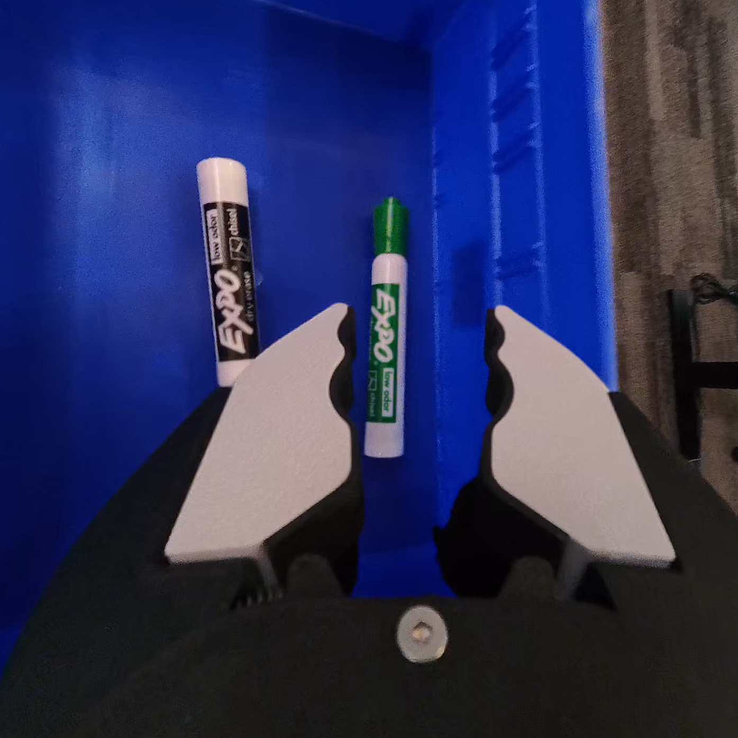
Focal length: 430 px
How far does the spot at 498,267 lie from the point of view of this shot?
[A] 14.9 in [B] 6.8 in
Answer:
[B] 6.8 in
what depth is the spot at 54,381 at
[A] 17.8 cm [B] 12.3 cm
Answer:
[A] 17.8 cm
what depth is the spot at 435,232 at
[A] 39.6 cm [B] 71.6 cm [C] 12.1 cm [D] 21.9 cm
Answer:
[D] 21.9 cm
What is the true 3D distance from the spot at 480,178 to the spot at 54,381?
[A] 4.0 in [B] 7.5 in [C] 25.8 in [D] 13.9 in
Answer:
[B] 7.5 in
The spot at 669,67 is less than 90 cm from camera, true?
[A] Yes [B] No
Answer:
[B] No
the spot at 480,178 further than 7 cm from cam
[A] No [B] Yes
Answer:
[B] Yes
